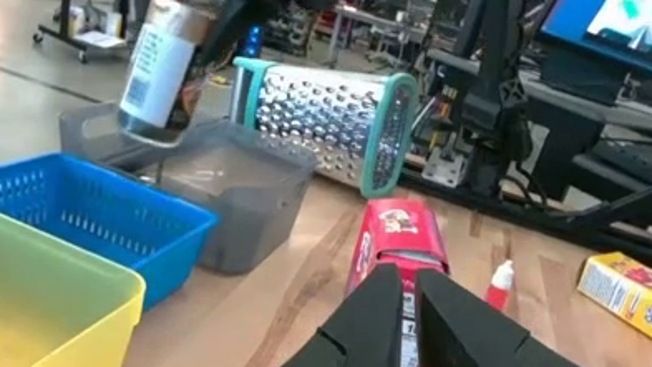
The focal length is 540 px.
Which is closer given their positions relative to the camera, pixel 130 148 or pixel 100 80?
pixel 130 148

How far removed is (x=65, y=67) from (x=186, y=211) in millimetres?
3326

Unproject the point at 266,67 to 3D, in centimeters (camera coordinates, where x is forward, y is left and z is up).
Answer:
(75.1, 8.1, 16.0)

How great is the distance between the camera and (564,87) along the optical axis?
1153 mm

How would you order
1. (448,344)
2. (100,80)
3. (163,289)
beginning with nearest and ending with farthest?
(448,344)
(163,289)
(100,80)

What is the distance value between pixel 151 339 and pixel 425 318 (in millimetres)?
331

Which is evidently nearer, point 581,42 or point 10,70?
point 581,42

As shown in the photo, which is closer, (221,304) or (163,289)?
(163,289)

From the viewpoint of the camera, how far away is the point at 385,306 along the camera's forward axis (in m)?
0.08

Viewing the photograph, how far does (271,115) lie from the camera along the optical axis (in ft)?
2.46

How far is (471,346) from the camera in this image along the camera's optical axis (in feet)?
0.23

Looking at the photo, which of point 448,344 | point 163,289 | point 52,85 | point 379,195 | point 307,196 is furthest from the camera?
point 52,85

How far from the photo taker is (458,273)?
0.58 m

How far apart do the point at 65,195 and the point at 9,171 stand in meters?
0.05

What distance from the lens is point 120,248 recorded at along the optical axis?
0.46 meters

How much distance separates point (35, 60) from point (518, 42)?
130.75 inches

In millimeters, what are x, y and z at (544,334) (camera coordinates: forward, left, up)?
(504, -213, -147)

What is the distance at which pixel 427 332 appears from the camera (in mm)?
91

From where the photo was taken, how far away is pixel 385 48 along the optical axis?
3793 mm

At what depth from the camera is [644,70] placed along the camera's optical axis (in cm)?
114.1

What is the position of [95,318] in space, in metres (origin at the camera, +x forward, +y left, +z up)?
(0.326, 0.137, -0.080)

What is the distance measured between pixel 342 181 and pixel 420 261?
1.354ft

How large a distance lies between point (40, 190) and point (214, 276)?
15.9cm
